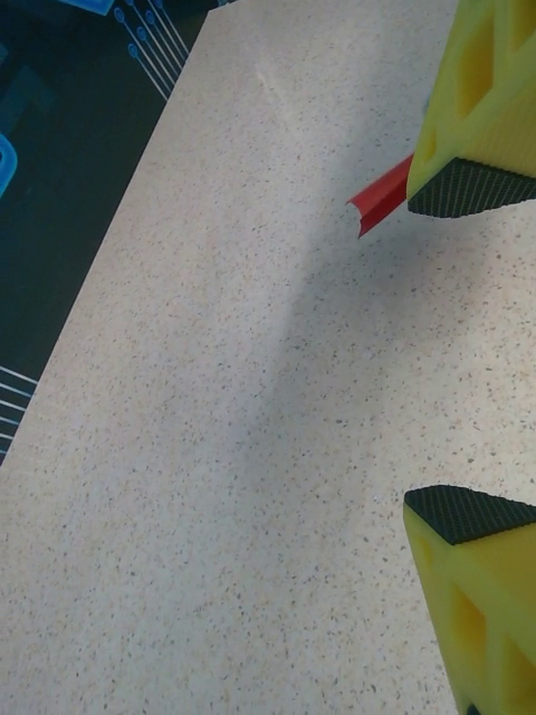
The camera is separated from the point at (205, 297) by 49.5cm.
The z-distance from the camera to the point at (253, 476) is 38.4cm.
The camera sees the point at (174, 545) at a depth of 38.8cm.
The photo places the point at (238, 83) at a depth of 64.4cm.
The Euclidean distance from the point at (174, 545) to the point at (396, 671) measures 20.2cm.
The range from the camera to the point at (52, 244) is 56.5cm.
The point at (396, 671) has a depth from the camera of 28.5cm.
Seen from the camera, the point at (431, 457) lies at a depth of 32.9cm.
